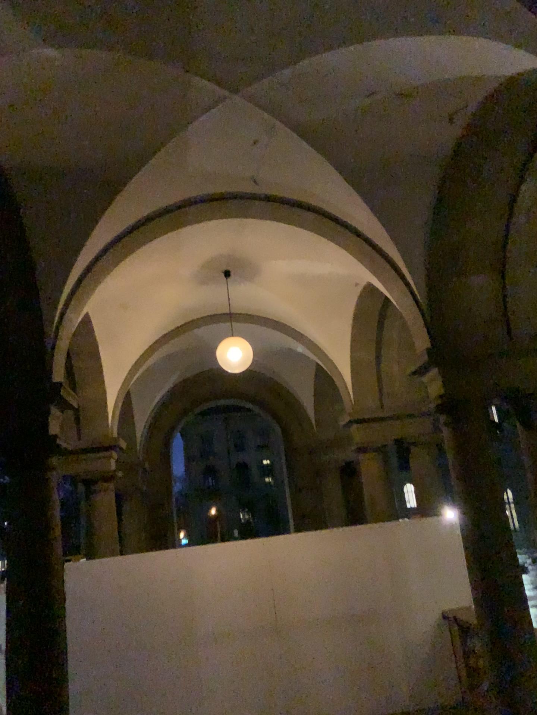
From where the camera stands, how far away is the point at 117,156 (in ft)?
14.5

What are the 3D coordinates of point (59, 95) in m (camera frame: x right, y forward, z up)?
(-1.27, 3.64, 1.56)

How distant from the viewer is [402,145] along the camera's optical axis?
452 cm

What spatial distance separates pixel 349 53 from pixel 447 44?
0.59m

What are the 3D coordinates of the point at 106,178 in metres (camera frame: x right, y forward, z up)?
(-1.24, 4.60, 1.32)

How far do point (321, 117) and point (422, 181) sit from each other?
107 cm

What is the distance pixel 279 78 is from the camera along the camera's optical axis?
397 cm

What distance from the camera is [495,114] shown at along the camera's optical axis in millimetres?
4105

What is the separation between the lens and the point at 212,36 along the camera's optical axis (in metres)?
3.56

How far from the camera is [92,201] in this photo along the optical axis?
4.69 metres

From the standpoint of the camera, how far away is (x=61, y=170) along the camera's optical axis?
4.28 meters

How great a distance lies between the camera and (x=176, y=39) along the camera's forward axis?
3.48m

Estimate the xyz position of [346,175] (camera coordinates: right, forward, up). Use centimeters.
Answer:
(67, 499, 146)

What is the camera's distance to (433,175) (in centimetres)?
476
